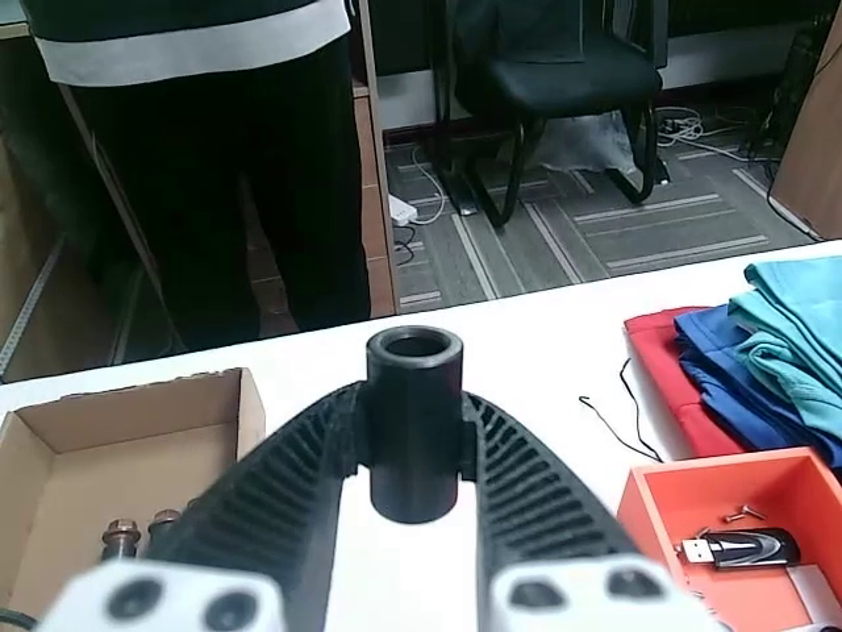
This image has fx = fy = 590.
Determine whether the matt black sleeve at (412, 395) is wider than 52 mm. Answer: nope
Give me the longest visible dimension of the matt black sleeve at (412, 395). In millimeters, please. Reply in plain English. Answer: The longest measurement of the matt black sleeve at (412, 395) is around 48 mm.
